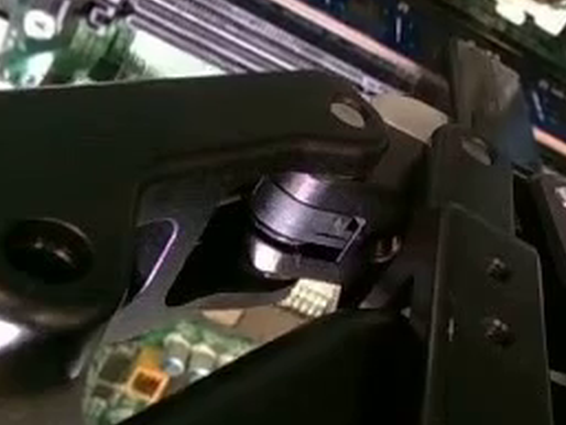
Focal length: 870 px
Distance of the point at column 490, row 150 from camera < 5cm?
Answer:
no
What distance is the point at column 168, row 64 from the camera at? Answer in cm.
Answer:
19.7cm
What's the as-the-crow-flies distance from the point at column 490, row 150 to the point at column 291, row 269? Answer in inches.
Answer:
1.4in
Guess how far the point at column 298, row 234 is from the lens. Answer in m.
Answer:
0.109m
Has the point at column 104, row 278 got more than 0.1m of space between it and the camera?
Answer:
no
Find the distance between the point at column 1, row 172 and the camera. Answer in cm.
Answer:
7.9cm
